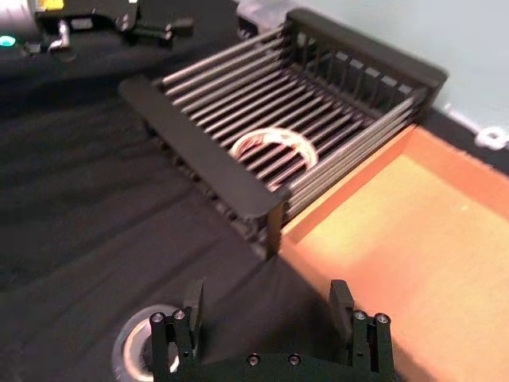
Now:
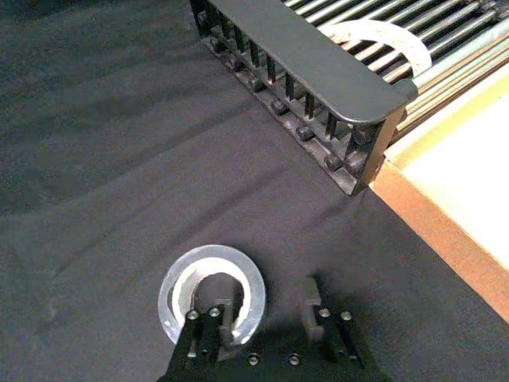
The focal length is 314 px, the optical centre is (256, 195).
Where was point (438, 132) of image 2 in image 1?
[322, 211]
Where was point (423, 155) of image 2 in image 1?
[316, 227]
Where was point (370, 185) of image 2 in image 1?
[278, 252]
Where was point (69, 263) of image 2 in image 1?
[35, 335]
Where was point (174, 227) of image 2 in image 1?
[128, 295]
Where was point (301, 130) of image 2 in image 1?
[227, 212]
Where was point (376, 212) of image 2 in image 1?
[284, 272]
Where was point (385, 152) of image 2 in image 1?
[280, 231]
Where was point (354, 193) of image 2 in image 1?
[267, 259]
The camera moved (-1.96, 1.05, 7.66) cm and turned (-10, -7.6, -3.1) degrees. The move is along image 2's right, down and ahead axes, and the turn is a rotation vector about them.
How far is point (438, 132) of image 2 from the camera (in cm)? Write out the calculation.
Match in image 1: (322, 211)
Lens distortion: small
With the camera's turn undone = (322, 211) rotated by (10, 7.6, 3.1) degrees = (368, 160)
Shift in x = 368 − 438 = -70 px
Pixels from centre = 368 − 256 = 112 px
Depth = (focal length × move right − pixels from centre × move ahead) / shift = (314 × (-1.96) − 112 × 7.66) / (-70) = (-615.44 − 857.92) / (-70) = -1473.36 / (-70) = 21.0 cm
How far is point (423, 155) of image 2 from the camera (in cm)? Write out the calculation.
Match in image 1: (316, 227)
Lens distortion: small
With the camera's turn undone = (316, 227) rotated by (10, 7.6, 3.1) degrees = (360, 177)
Shift in x = 360 − 423 = -63 px
Pixels from centre = 360 − 256 = 104 px
Depth = (focal length × move right − pixels from centre × move ahead) / shift = (314 × (-1.96) − 104 × 7.66) / (-63) = (-615.44 − 796.64) / (-63) = -1412.08 / (-63) = 22.4 cm
